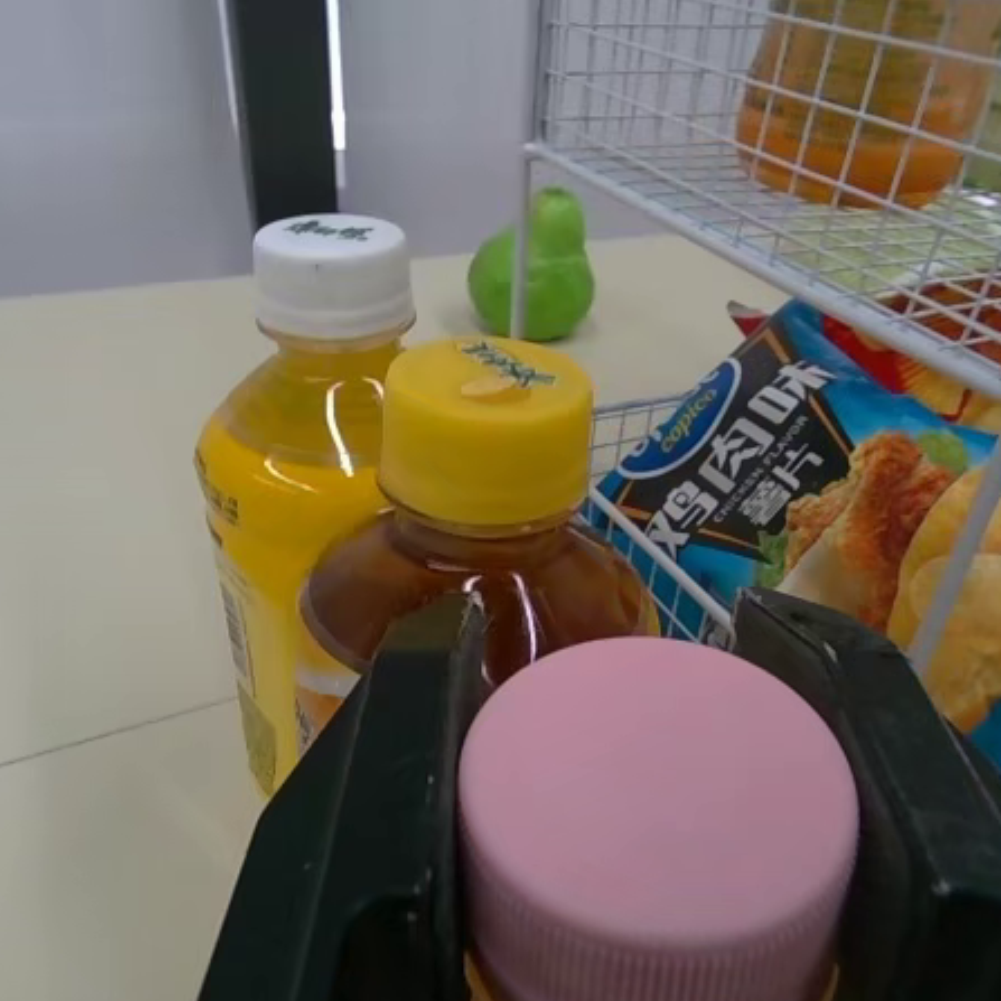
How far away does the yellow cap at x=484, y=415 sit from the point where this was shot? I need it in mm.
The yellow cap at x=484, y=415 sits about 112 mm away.
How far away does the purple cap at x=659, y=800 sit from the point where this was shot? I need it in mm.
The purple cap at x=659, y=800 sits about 65 mm away.
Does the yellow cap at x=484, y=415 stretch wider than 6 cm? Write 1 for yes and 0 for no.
0
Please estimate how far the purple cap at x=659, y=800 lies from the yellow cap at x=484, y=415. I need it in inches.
That's roughly 2.4 in.
